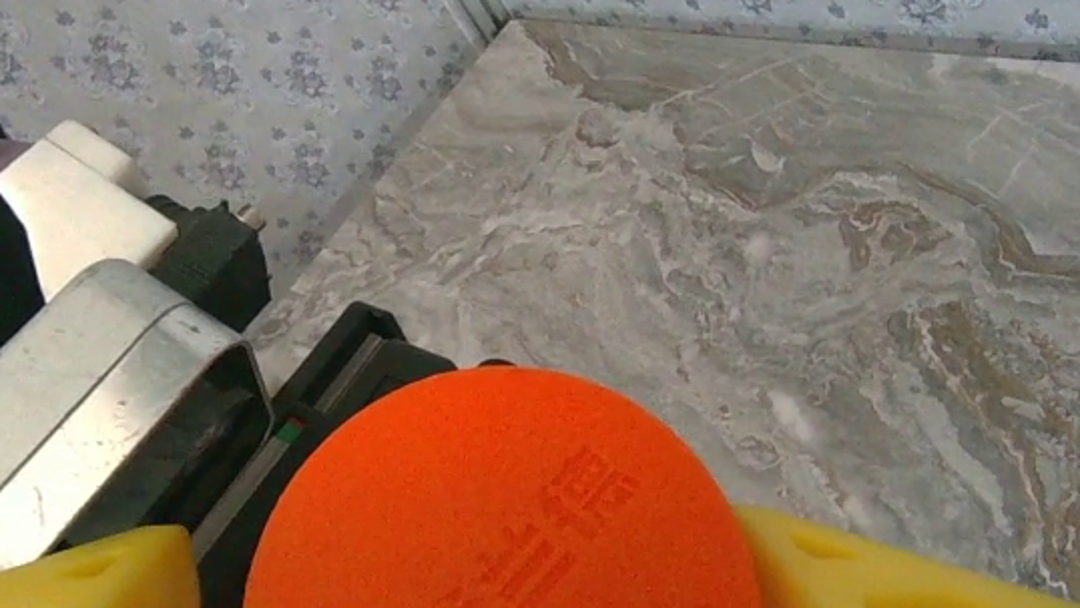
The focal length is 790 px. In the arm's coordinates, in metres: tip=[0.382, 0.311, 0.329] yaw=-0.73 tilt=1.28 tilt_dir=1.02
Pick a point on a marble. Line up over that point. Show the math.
Marble: pixel (810, 249)
Spot straight below the gripper: (449, 558)
Offset right in the image ~ 0.068 m
Offset up in the image ~ 0.280 m
Image right, in the arm's axes = (cos(yaw), sin(yaw)) = (cos(-0.73), sin(-0.73)) = (0.745, -0.667)
Image up, in the arm's axes = (-sin(yaw), cos(yaw)) = (0.667, 0.745)
Move = offset right * image right + offset up * image up = 0.068 * (0.745, -0.667) + 0.280 * (0.667, 0.745) = (0.237, 0.163) m
Target = tip + move = (0.382, 0.311) + (0.237, 0.163) = (0.619, 0.474) m
Distance to move = sqrt(0.237**2 + 0.163**2) = 0.288 m
Lined up to begin with (within 0.02 m)? 0.288 >= 0.02, so no
